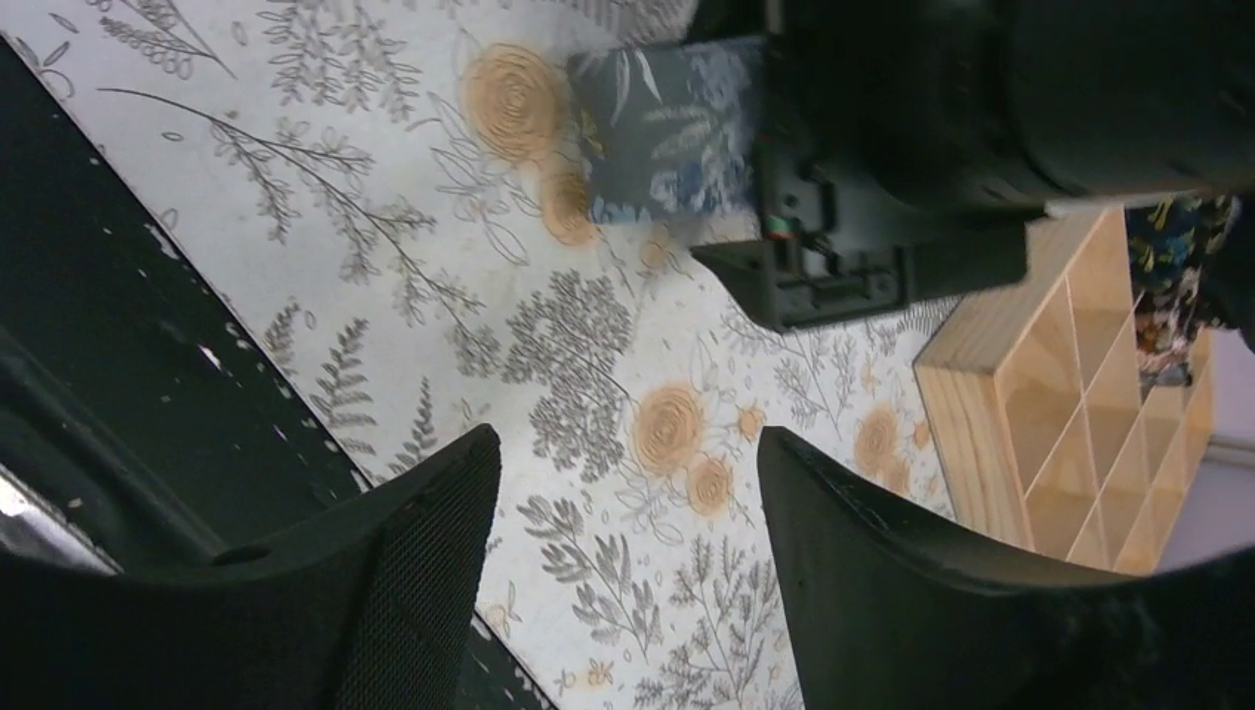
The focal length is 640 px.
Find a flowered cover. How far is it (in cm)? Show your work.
Position in the image: (665, 96)
Edges: (664, 47), (679, 214)
Span in pixels = sqrt((679 - 664)^2 + (214 - 47)^2) = 168 px
True span: about 4.9 cm
Depth = focal length * true span / span in pixels = 640 * 4.9 / 168 = 18.7 cm
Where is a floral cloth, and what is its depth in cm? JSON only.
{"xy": [338, 136], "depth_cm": 19.1}
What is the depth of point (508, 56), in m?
0.22
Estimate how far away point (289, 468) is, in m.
0.19
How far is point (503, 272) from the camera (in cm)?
23.0
